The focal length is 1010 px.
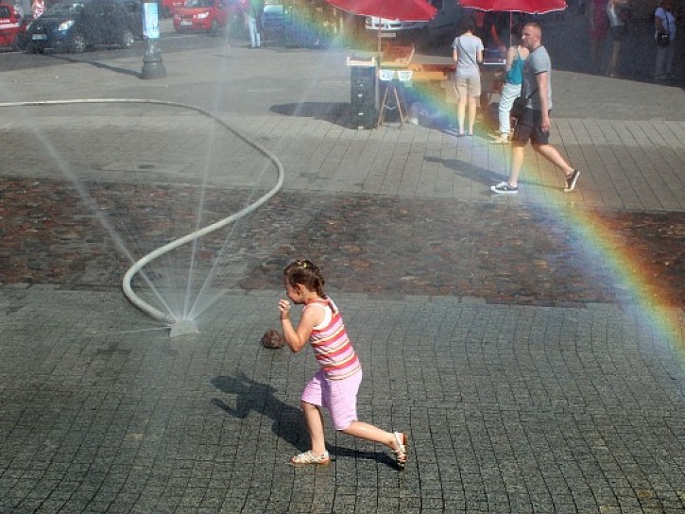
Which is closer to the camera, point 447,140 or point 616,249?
point 616,249

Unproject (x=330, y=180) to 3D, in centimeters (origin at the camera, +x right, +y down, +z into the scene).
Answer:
(-15, -95, 1264)

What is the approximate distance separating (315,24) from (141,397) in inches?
1140

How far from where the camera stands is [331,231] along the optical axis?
1031 centimetres

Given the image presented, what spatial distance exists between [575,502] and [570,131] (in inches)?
444

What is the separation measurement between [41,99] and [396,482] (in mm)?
16373

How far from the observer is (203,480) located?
17.5 ft

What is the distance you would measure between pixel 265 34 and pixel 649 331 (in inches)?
1151

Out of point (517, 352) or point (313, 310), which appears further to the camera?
point (517, 352)

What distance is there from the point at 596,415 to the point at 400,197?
6034 millimetres

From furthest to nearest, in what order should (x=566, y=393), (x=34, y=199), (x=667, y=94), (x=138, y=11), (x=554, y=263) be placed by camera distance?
(x=138, y=11) > (x=667, y=94) > (x=34, y=199) > (x=554, y=263) > (x=566, y=393)

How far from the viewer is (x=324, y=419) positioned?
6.18 m

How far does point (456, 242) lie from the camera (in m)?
9.94

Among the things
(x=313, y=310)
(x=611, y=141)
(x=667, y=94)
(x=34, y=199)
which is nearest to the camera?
(x=313, y=310)

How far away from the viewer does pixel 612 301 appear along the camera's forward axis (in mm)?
8145

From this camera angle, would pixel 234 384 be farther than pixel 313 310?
Yes

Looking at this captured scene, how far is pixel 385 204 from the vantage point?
11.4 m

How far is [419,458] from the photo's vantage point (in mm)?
5560

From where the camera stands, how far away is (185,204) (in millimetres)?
11492

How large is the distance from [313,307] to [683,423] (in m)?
2.39

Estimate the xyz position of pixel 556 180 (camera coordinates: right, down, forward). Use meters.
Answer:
(2.69, -0.96, 12.67)

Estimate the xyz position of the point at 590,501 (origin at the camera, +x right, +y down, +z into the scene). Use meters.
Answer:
(1.25, 1.23, 5.08)

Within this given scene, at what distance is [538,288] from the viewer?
8.51m
